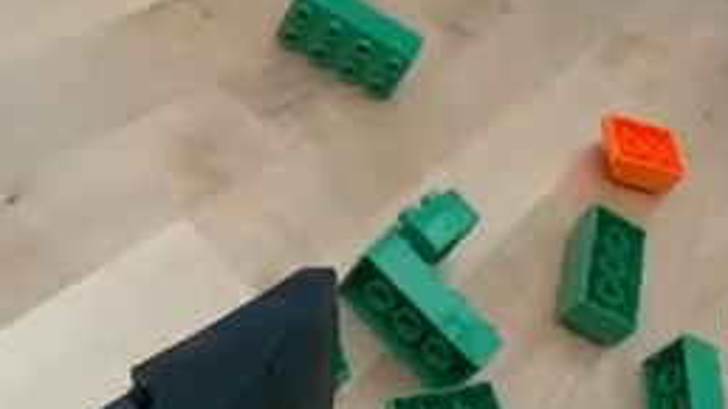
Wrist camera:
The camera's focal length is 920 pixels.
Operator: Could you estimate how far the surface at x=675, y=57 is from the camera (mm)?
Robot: 609 mm
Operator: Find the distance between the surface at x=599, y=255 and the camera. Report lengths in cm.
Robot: 44.0 cm
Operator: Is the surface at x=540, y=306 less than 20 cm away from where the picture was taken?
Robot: no
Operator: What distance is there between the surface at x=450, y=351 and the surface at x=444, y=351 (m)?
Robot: 0.004 m
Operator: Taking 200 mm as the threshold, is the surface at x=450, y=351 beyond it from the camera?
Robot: yes
